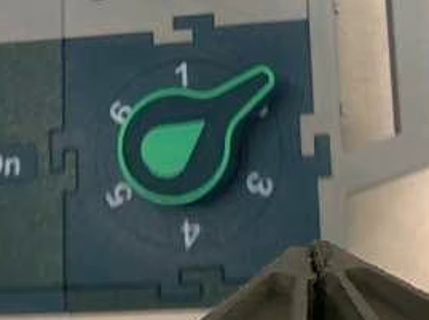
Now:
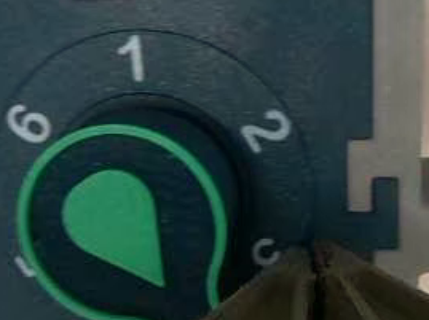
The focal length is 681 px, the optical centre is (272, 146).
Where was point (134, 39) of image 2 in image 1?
[183, 64]
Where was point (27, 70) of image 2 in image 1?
[123, 84]
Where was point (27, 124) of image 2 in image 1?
[121, 113]
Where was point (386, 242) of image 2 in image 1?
[325, 174]
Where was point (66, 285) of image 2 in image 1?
[140, 184]
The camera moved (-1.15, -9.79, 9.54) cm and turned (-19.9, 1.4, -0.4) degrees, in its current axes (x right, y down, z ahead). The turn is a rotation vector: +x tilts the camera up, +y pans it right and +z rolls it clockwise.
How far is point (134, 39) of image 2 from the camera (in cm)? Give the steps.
Same point in image 1: (183, 64)
Lens distortion: small
With the camera's turn undone = (183, 64) rotated by (19.9, -1.4, 0.4) degrees = (156, -199)
Shift in y = -199 - 39 = -238 px
Pixels from centre = -199 - 146 = -345 px
Depth = (focal length * move down - pixels from centre * move ahead) / shift = (681 * (-9.79) - (-345) * 9.54) / (-238) = (-6666.99 - (-3291.3)) / (-238) = -3375.69 / (-238) = 14.2 cm
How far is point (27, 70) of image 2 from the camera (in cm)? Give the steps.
Same point in image 1: (123, 84)
Lens distortion: small
With the camera's turn undone = (123, 84) rotated by (19.9, -1.4, 0.4) degrees = (91, -176)
Shift in y = -176 - 70 = -246 px
Pixels from centre = -176 - 146 = -322 px
Depth = (focal length * move down - pixels from centre * move ahead) / shift = (681 * (-9.79) - (-322) * 9.54) / (-246) = (-6666.99 - (-3071.88)) / (-246) = -3595.11 / (-246) = 14.6 cm
